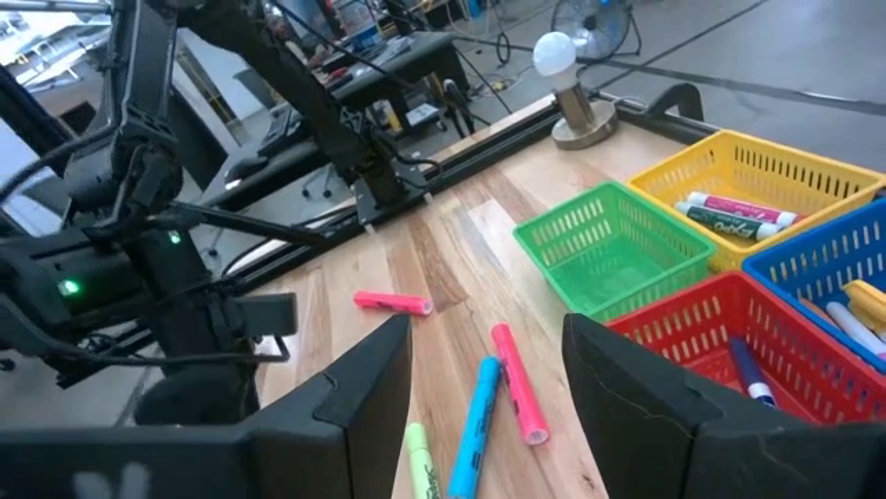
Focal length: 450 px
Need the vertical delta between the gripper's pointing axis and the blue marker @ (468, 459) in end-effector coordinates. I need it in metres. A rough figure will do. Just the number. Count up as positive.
-0.19
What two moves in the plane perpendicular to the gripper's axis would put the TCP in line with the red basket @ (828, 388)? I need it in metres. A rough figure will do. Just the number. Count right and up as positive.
[0.20, -0.10]
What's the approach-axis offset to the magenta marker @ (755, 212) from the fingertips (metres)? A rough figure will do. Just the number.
0.27
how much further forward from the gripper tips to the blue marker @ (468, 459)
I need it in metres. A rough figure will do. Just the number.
0.15
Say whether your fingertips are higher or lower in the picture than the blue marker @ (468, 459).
higher
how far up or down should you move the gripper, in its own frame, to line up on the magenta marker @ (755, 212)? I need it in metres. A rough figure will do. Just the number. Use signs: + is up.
-0.05
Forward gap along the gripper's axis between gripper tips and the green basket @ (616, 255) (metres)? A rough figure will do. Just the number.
0.32
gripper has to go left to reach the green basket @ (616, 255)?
no
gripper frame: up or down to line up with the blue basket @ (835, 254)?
down
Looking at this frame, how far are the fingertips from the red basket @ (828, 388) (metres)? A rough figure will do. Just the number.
0.25
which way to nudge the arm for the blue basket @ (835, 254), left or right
right
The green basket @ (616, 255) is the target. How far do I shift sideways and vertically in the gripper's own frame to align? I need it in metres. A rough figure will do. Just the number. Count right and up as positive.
[0.16, -0.10]
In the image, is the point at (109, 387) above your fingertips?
no
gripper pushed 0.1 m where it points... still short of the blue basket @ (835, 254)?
yes
